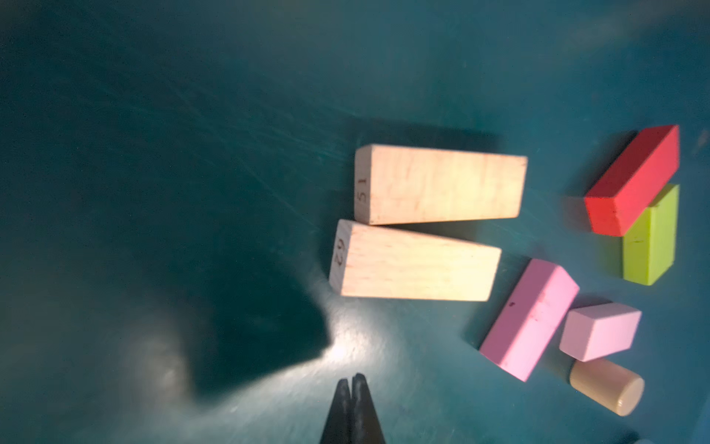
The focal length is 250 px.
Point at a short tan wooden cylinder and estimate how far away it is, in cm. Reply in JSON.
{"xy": [607, 386], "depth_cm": 17.0}
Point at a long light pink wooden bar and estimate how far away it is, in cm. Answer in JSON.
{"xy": [528, 319], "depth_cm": 13.4}
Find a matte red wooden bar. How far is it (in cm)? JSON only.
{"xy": [633, 180], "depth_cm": 14.1}
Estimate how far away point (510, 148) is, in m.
0.123
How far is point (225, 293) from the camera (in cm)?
8.8
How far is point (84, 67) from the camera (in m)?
0.064
